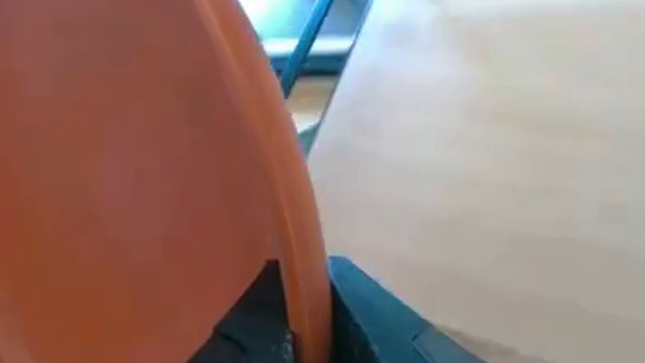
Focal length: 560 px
the surface at <486, 336> distance from the surface at <399, 17> - 17.4 cm
nearer to lens (the surface at <632, 305> / the surface at <120, 105>) - the surface at <120, 105>
farther one between the surface at <486, 336> and the surface at <274, 346> - the surface at <486, 336>
Euclidean the surface at <57, 158>–the surface at <117, 158> - 3.0 cm
